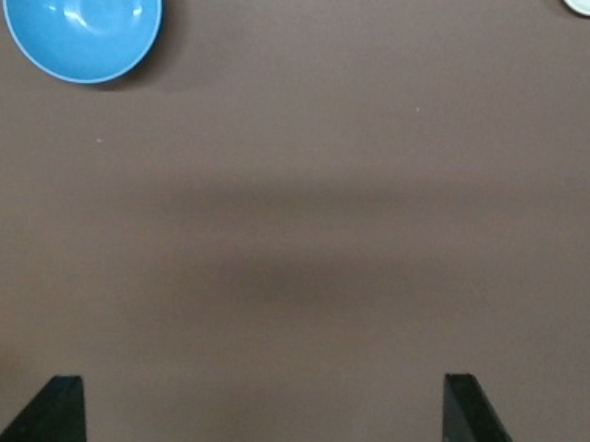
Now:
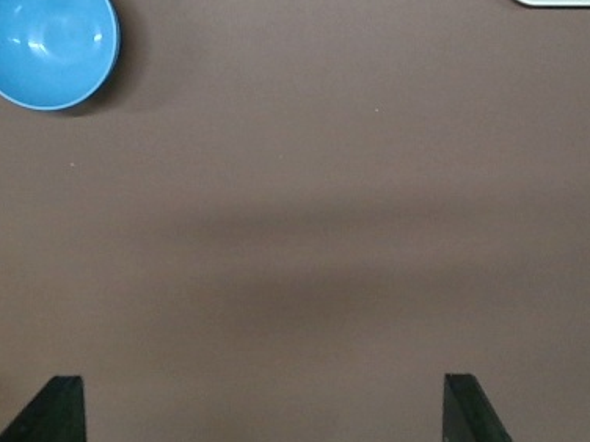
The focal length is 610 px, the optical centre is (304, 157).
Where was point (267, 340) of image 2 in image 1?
[284, 334]
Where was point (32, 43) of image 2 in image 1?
[67, 11]
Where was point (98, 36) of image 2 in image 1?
[137, 10]
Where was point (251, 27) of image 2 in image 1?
[297, 13]
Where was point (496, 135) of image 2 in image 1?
[536, 144]
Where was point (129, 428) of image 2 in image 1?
[135, 412]
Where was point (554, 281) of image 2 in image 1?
[579, 295]
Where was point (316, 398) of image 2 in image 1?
[328, 395]
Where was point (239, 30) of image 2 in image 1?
[284, 15]
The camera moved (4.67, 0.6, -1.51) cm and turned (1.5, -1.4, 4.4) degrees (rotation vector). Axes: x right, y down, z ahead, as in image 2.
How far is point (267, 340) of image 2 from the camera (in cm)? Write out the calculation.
In image 1: (284, 334)
Lens distortion: small
Corrected for the turn = (284, 334) rotated by (-1.5, 1.4, -4.4) degrees = (313, 352)
Parallax in x = 313 - 267 = 46 px
Pixels from centre = 313 - 304 = 9 px
Depth = (focal length * move right - pixels from centre * move ahead) / parallax = (610 * 4.67 - 9 * (-1.51)) / 46 = (2848.7 - (-13.59)) / 46 = 2862.29 / 46 = 62.2 cm
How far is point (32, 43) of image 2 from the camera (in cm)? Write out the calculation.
In image 1: (67, 11)
Lens distortion: small
Corrected for the turn = (67, 11) rotated by (-1.5, 1.4, -4.4) degrees = (76, 47)
Parallax in x = 76 - 32 = 44 px
Pixels from centre = 76 - 304 = -228 px
Depth = (focal length * move right - pixels from centre * move ahead) / parallax = (610 * 4.67 - (-228) * (-1.51)) / 44 = (2848.7 - 344.28) / 44 = 2504.42 / 44 = 56.9 cm
